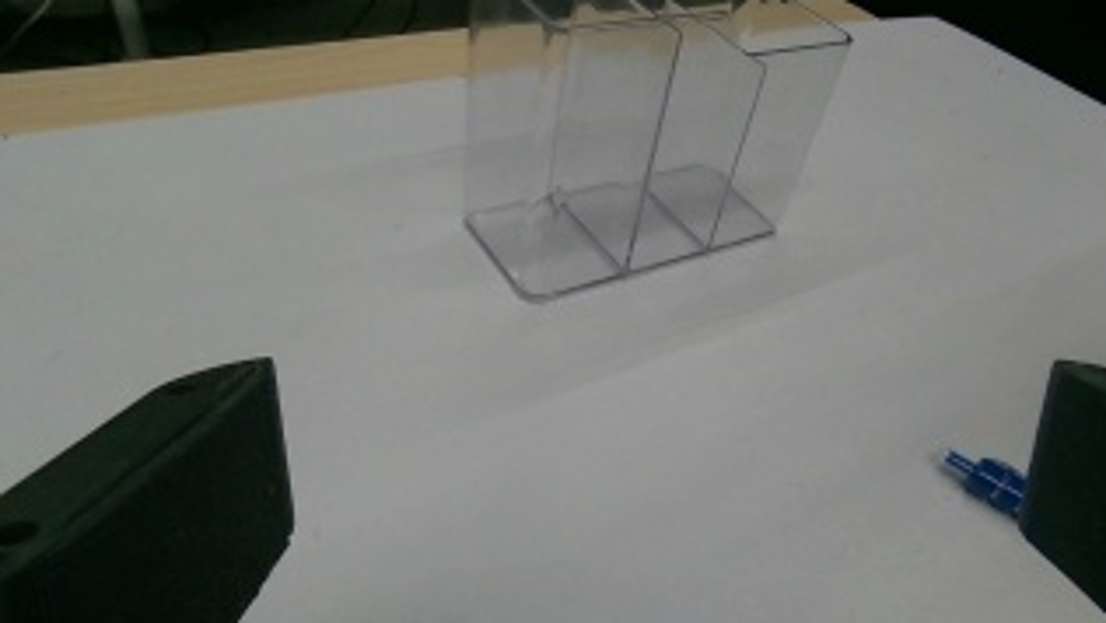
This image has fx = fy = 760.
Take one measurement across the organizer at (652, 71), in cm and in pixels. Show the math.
True size ~ 13.3 cm
Edges: (470, 129), (817, 129)
Size in pixels = 817 - 470 = 347 px
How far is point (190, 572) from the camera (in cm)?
7.2
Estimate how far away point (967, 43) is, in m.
0.544
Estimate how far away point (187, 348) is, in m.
0.241
